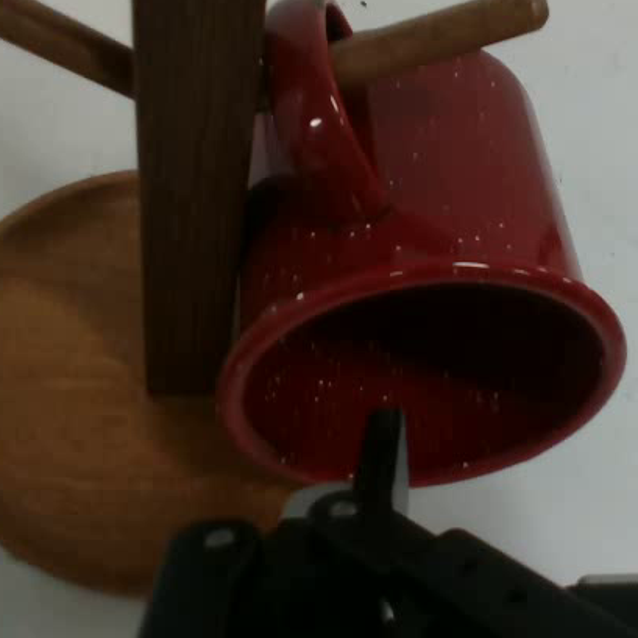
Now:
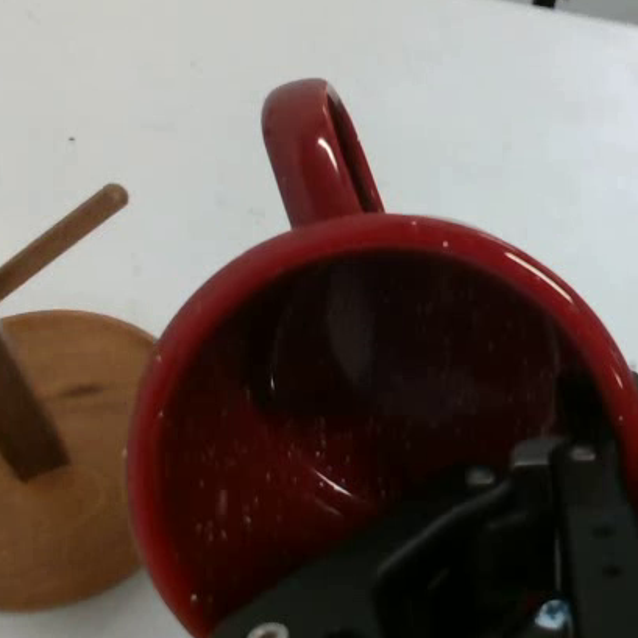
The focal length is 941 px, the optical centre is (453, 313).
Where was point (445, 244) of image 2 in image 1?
moved
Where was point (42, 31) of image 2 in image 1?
out of view
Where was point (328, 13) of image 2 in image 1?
out of view
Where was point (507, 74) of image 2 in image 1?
out of view
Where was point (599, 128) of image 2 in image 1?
out of view
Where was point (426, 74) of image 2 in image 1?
out of view
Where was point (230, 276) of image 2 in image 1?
moved
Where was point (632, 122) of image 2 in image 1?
out of view
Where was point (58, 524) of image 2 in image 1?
[175, 474]
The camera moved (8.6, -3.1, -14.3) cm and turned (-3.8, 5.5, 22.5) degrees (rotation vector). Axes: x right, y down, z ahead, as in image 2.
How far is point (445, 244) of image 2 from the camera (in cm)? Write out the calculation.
Match in image 1: it moved, so can't triangulate
Estimated depth ~ 16.1 cm
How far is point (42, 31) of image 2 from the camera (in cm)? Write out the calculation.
Match in image 1: out of view, so can't triangulate
Estimated depth ~ 58.9 cm
